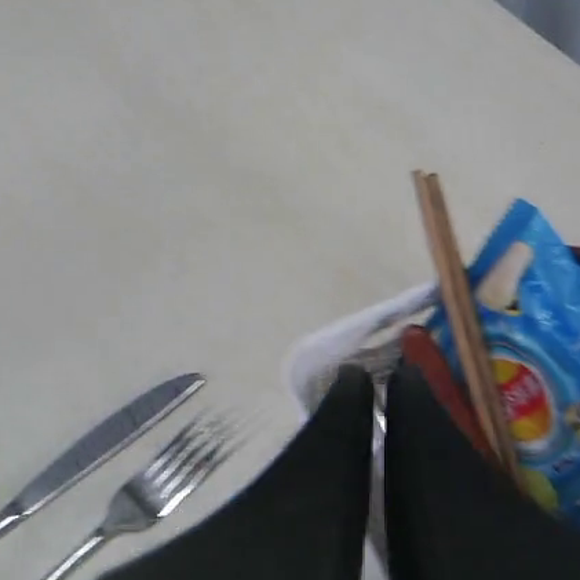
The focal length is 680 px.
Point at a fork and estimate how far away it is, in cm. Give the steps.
Pixel: (201, 445)
Edge pixels: (112, 497), (142, 529)
Size in the image = sqrt((142 - 112)**2 + (529 - 497)**2) = 44 px
Physical size ~ 2.2 cm
Distance = focal length * physical size / size in the image = 680 * 2.2 / 44 = 34.0 cm
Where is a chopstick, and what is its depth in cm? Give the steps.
Pixel: (434, 211)
Edge pixels: (422, 172), (505, 469)
Size in the image = sqrt((505 - 422)**2 + (469 - 172)**2) = 308 px
Physical size ~ 13.8 cm
Distance = focal length * physical size / size in the image = 680 * 13.8 / 308 = 30.5 cm
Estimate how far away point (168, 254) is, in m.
0.406
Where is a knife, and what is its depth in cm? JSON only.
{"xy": [119, 430], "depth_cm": 34.9}
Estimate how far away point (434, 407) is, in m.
0.100
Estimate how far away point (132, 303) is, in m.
0.386
